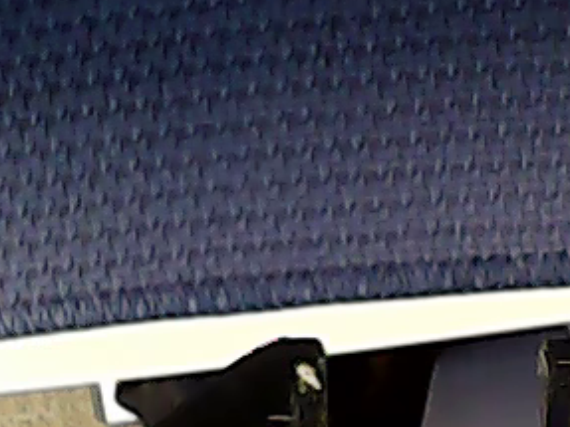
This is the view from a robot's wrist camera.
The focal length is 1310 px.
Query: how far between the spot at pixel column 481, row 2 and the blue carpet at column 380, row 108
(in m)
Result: Approx. 0.032 m.
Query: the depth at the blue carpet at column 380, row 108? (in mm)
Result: Approx. 282 mm.
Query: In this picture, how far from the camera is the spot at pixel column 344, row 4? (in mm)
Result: Approx. 278 mm.
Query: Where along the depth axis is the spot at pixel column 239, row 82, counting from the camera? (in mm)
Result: Approx. 284 mm.
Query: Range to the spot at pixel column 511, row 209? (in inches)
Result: Approx. 11.2 in.
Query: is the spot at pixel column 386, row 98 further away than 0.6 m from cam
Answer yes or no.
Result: No.
